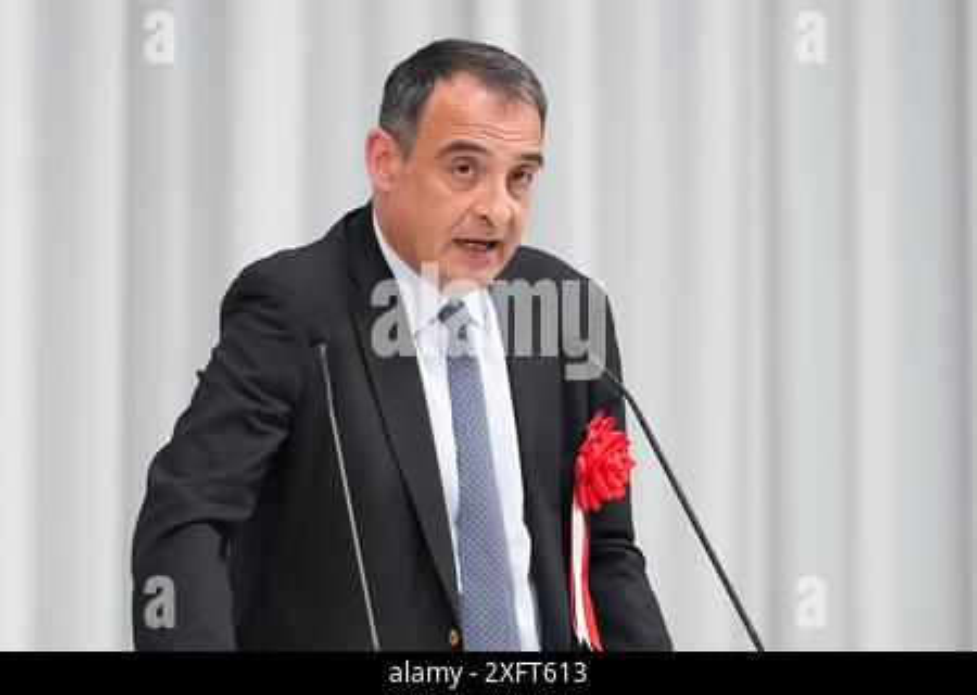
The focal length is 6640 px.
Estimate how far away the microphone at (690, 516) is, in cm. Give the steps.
Opposite edges: (597, 358), (764, 649)
Physical span parallel to the image plane ≈ 30.7 cm
Apparent span = √((764 - 597)² + (649 - 358)²) = 336 px
Distance = focal length × physical span / apparent span = 6640 × 30.7 / 336 = 606.7 cm
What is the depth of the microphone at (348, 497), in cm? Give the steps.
Opposite edges: (319, 337), (375, 651)
Physical span parallel to the image plane ≈ 29.0 cm
Apparent span = √((375 - 319)² + (651 - 337)²) = 319 px
Distance = focal length × physical span / apparent span = 6640 × 29.0 / 319 = 603.6 cm
